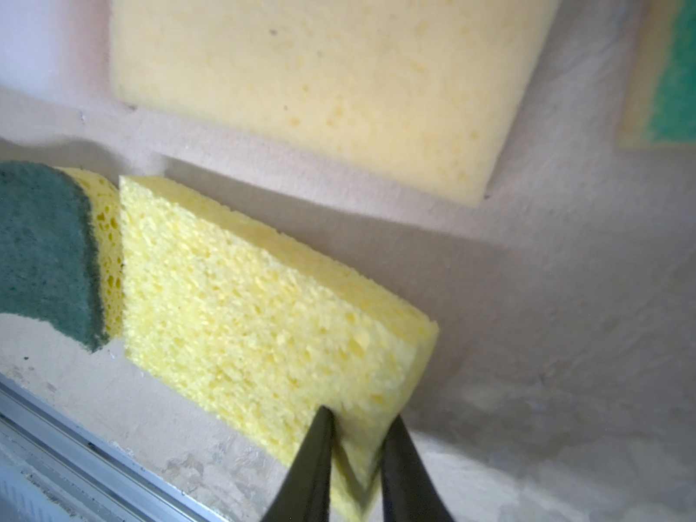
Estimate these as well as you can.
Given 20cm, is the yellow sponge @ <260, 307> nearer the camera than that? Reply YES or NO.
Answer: YES
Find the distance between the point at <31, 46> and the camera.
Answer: 10cm
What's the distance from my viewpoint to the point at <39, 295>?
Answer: 14cm
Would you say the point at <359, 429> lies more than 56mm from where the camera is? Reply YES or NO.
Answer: YES
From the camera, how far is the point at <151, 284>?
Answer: 11cm
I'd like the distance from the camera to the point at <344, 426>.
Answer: 8cm
